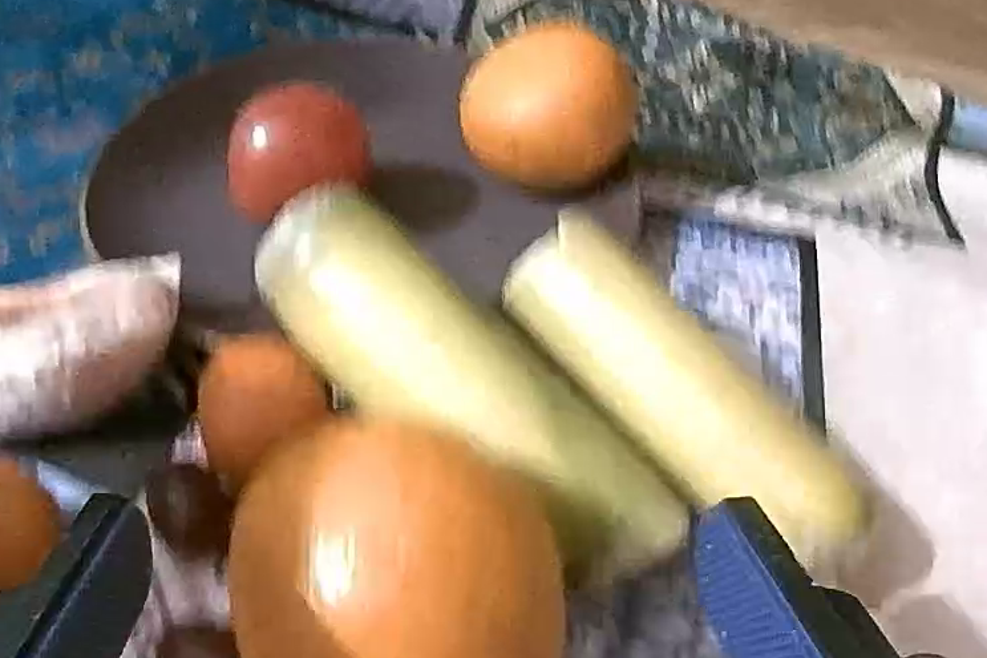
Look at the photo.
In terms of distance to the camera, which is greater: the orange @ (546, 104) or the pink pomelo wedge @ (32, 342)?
The orange.
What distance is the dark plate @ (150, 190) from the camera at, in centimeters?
Around 28.5 cm.
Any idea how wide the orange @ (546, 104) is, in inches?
Around 2.5 in.
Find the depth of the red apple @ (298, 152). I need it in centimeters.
Around 25.1 cm.
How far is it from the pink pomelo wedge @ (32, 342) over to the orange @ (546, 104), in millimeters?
Around 172 mm.
